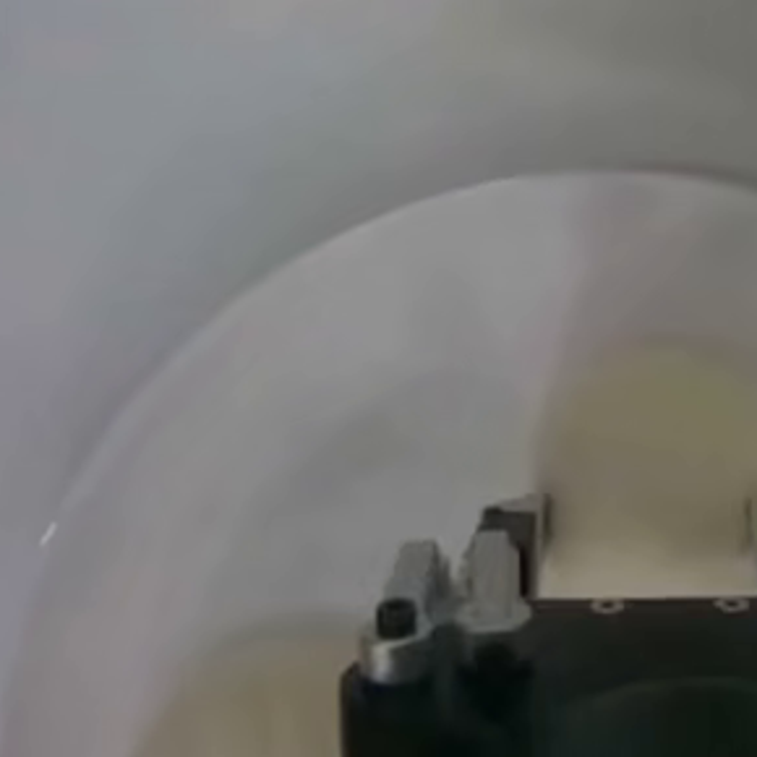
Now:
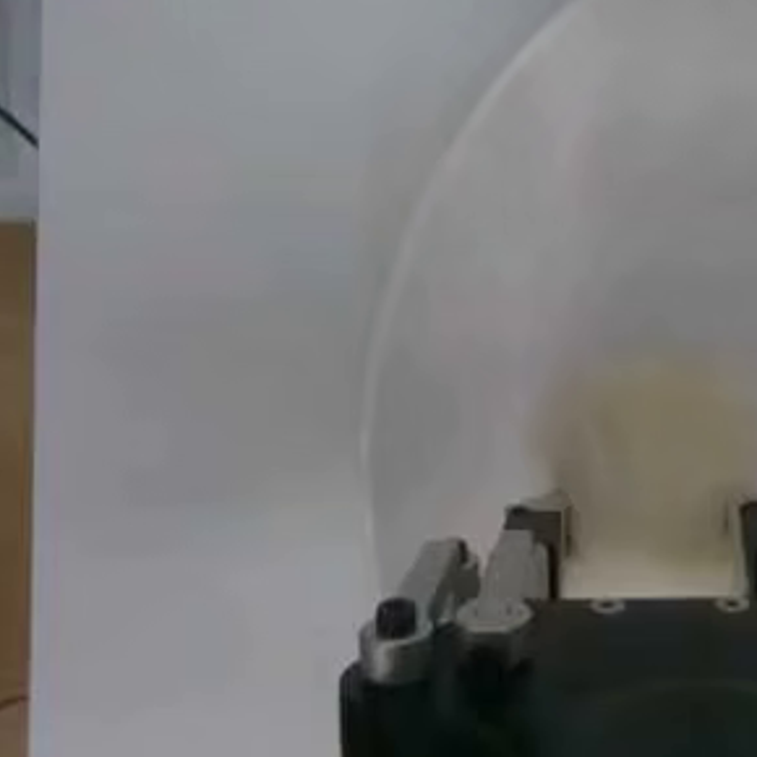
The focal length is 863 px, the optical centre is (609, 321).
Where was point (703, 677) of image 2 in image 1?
on the gripper
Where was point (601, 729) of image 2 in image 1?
on the gripper
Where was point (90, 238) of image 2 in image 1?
out of view
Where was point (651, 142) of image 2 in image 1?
[358, 401]
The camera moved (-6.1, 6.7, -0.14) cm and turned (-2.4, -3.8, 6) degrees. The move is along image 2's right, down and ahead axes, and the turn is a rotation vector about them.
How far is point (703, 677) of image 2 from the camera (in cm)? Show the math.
Match in image 1: it moves with the camera, so can't triangulate
Depth by eye ≈ 14.0 cm
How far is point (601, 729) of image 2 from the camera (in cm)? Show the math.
Match in image 1: it moves with the camera, so can't triangulate
Depth by eye ≈ 12.9 cm
